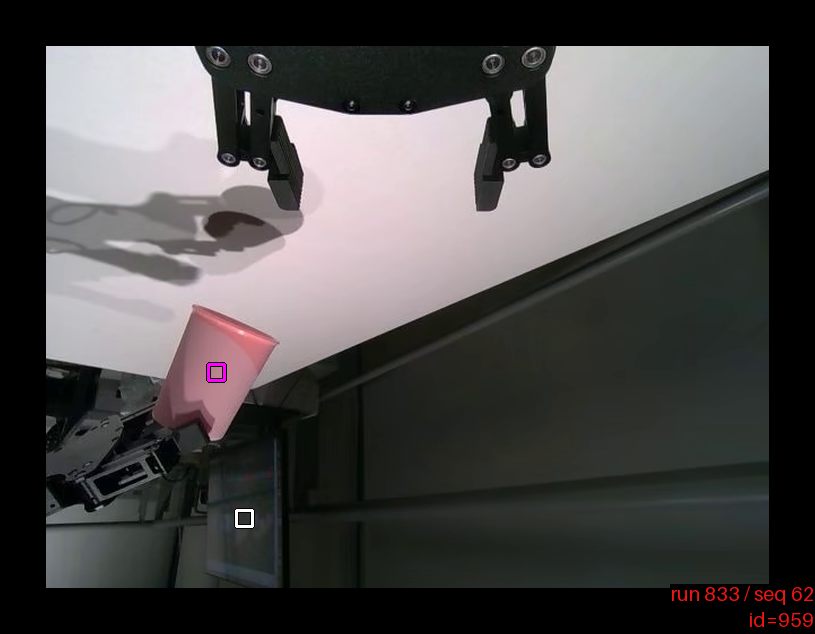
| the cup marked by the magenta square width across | 5.4 cm |
